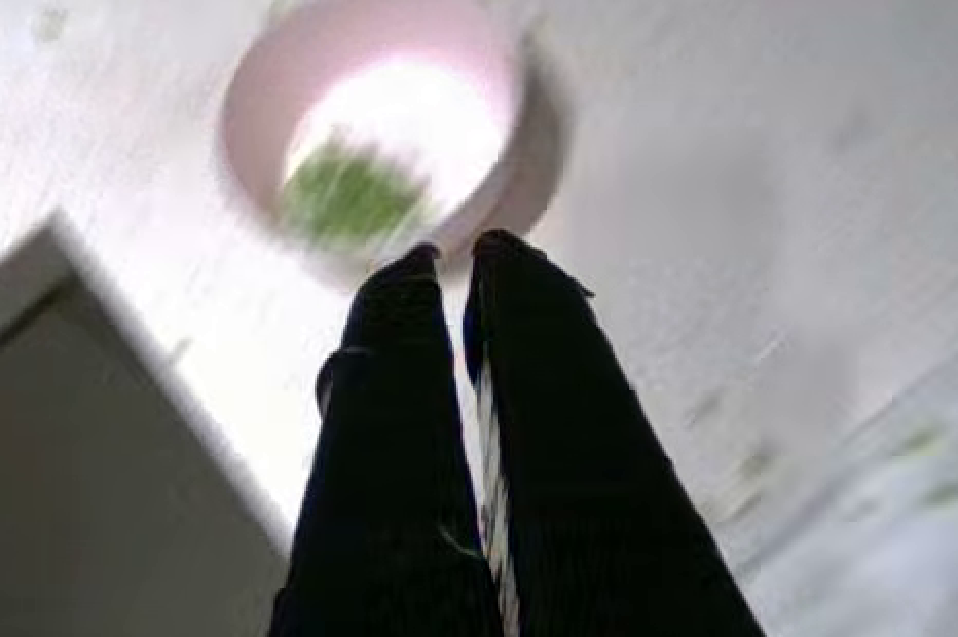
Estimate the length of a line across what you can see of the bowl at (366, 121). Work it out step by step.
Physical span ≈ 11.5 cm
Endpoints: (223, 121), (519, 121)
Span in pixels = 519 - 223 = 296 px
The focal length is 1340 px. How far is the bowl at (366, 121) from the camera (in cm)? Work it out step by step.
Distance from the camera = focal length · physical span / span in pixels = 1340 · 11.5 / 296 = 52.1 cm
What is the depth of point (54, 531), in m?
0.79
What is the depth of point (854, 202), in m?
0.47
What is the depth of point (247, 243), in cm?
54.5
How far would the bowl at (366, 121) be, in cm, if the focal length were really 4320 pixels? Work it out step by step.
Distance from the camera = focal length · physical span / span in pixels = 4320 · 11.5 / 296 = 167.8 cm
